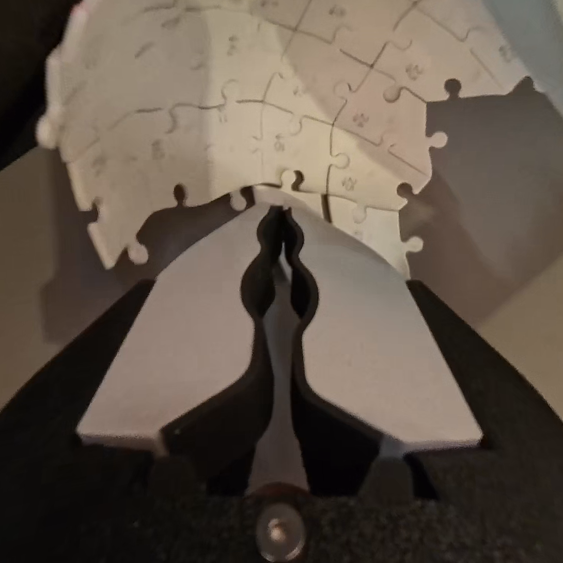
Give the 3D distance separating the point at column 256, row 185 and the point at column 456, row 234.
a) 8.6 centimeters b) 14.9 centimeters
a

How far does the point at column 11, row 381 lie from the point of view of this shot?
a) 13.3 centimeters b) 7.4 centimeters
a

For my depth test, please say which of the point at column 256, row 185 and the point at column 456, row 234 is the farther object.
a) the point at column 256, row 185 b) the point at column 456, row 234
b

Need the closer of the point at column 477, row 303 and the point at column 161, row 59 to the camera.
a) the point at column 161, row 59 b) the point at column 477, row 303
a

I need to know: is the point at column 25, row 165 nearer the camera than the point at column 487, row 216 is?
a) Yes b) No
a

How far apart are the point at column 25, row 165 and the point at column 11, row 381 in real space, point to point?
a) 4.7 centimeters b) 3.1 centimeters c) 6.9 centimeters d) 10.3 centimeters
c

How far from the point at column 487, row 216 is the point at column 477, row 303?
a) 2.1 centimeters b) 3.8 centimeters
b

